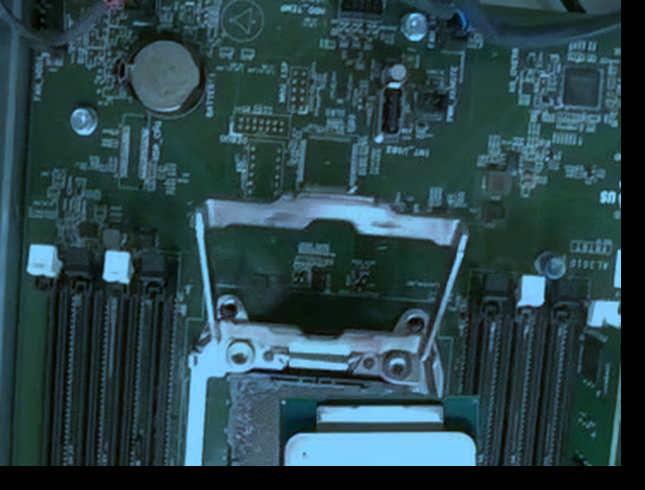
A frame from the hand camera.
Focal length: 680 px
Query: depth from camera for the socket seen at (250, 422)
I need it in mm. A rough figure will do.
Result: In this image, the depth of the socket seen at (250, 422) is roughly 203 mm.
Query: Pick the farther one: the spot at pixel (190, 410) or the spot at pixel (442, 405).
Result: Of the spot at pixel (190, 410) and the spot at pixel (442, 405), the one with the larger depth is the spot at pixel (190, 410).
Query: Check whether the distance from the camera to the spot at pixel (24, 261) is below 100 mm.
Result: No.
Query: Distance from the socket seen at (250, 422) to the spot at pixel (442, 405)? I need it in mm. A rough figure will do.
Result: The real-world distance between the spot at pixel (442, 405) and the socket seen at (250, 422) is approximately 74 mm.
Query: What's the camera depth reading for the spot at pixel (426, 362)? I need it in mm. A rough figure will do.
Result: The spot at pixel (426, 362) is at a depth of 201 mm.
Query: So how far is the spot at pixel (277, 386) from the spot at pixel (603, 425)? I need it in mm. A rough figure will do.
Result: Measured point to point, the spot at pixel (277, 386) and the spot at pixel (603, 425) are 92 mm apart.
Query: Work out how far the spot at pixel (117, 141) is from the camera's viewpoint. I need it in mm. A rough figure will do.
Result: The depth of the spot at pixel (117, 141) is 204 mm.
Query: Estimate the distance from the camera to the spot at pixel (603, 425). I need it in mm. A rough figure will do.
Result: The camera depth at the spot at pixel (603, 425) is 178 mm.
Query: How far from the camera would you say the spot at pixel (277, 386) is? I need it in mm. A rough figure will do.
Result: The spot at pixel (277, 386) is at a depth of 202 mm.
